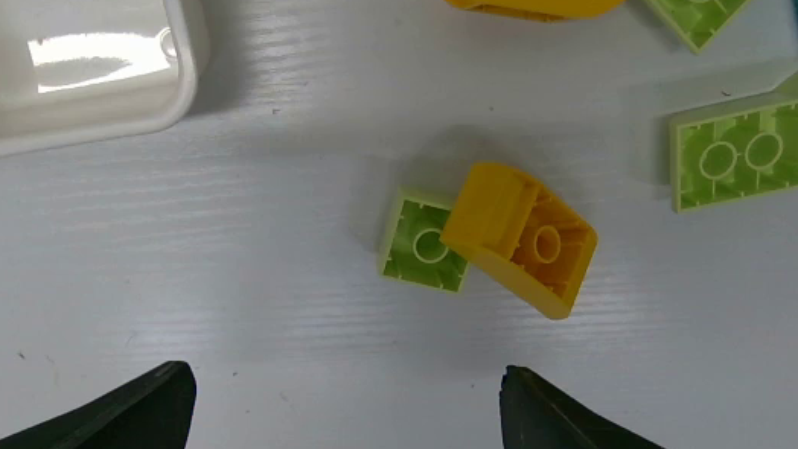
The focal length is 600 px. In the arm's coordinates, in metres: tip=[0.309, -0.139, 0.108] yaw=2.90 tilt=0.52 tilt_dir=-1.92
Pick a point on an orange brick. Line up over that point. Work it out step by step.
Orange brick: at (529, 238)
Spot straight below the gripper: (332, 266)
Error right in the image ~ 0.067 m
Error up in the image ~ 0.020 m
Image right, in the arm's axes = (cos(yaw), sin(yaw)) = (cos(2.90), sin(2.90)) = (-0.971, 0.239)
Image up, in the arm's axes = (-sin(yaw), cos(yaw)) = (-0.239, -0.971)
Move = error right * image right + error up * image up = 0.067 * (-0.971, 0.239) + 0.020 * (-0.239, -0.971) = (-0.070, -0.003) m
Target = tip + move = (0.309, -0.139) + (-0.070, -0.003) = (0.239, -0.142) m
Distance to move = sqrt((-0.070)**2 + (-0.003)**2) = 0.070 m
Lined up before the move (within 0.02 m)? 0.070 >= 0.02, so no
